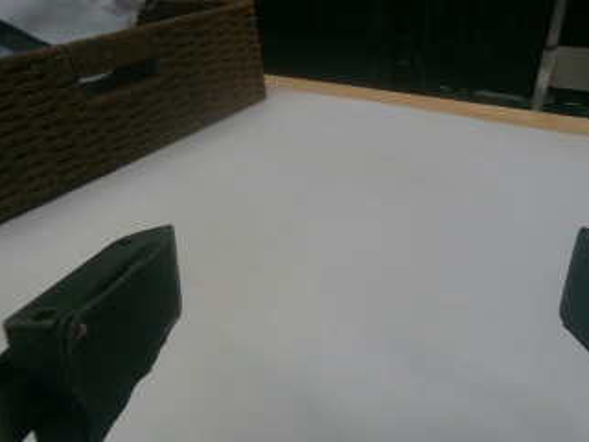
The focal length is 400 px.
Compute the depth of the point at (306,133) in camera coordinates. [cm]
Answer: Around 44.1 centimeters.
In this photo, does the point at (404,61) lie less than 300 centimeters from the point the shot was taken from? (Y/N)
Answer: Y
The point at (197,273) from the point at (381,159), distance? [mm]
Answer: I'd say 198 millimeters.
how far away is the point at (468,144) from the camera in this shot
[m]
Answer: Approximately 0.375 meters.
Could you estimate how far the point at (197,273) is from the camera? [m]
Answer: Maybe 0.277 meters.
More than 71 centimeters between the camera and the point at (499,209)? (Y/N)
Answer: N
